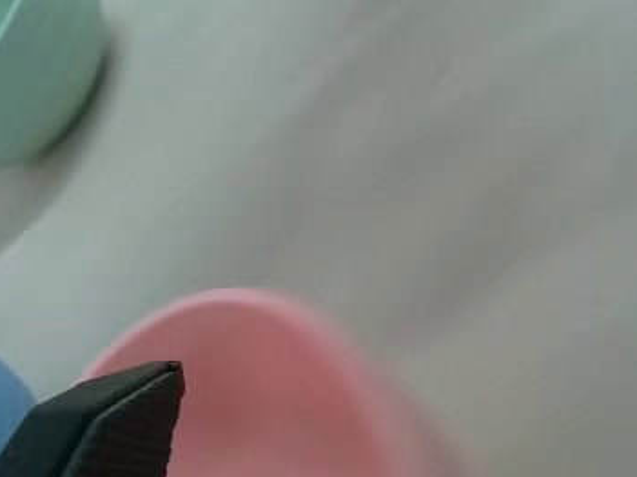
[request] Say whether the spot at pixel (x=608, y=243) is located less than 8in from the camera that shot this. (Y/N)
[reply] Y.
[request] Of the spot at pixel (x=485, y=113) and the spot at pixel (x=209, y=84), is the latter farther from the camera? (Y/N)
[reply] Y.
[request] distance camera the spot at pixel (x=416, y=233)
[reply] 7.4in.
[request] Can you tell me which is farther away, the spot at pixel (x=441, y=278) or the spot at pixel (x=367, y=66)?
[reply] The spot at pixel (x=367, y=66).
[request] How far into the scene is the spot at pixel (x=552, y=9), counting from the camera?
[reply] 7.5in.
